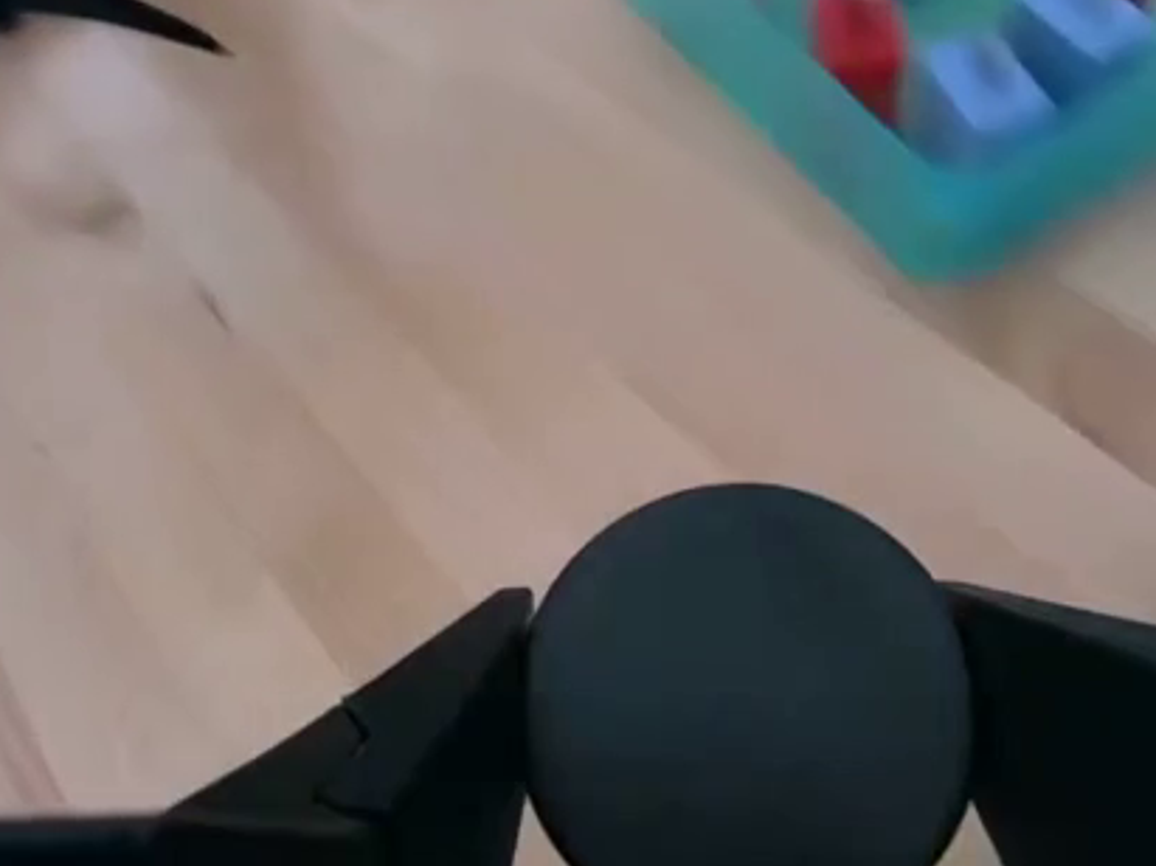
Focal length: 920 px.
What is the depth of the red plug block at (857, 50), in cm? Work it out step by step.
Actual size ≈ 3.3 cm
Opposite edges: (814, 50), (907, 50)
Size in the image = 907 - 814 = 93 px
Distance = focal length × actual size / size in the image = 920 × 3.3 / 93 = 32.6 cm
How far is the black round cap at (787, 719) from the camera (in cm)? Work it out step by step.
Actual size ≈ 4.2 cm
Opposite edges: (530, 719), (968, 719)
Size in the image = 968 - 530 = 438 px
Distance = focal length × actual size / size in the image = 920 × 4.2 / 438 = 8.8 cm
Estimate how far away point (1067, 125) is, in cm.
28.3
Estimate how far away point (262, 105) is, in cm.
44.7
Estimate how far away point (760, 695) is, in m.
0.088
